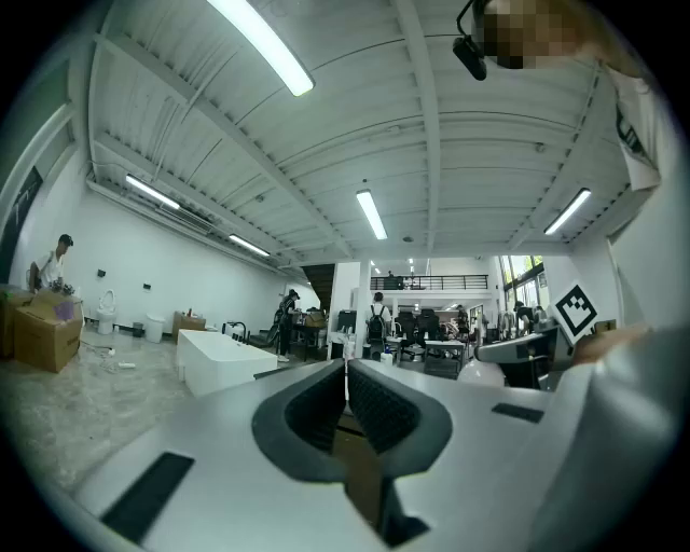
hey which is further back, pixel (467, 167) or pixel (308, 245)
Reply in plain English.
I'd go with pixel (308, 245).
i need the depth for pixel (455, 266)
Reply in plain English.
Looks like 531 cm.
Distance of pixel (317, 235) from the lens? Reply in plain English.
Somewhere near 387 cm.
